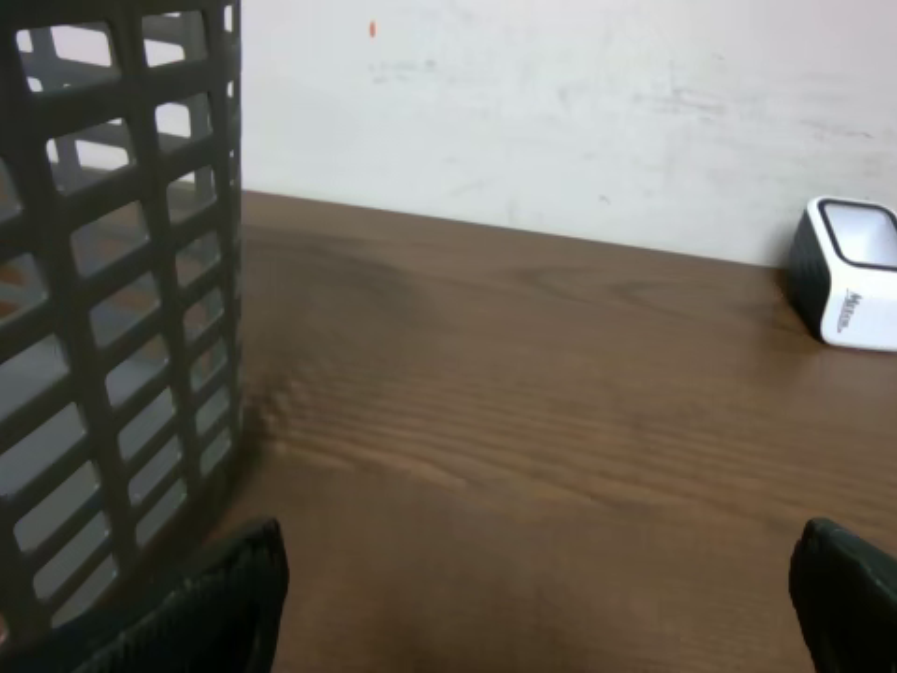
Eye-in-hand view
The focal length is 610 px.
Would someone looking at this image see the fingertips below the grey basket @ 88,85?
yes
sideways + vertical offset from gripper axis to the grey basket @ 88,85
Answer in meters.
left 0.104 meters; up 0.063 meters
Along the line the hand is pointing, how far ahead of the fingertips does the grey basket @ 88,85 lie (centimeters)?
about 8.2 centimeters
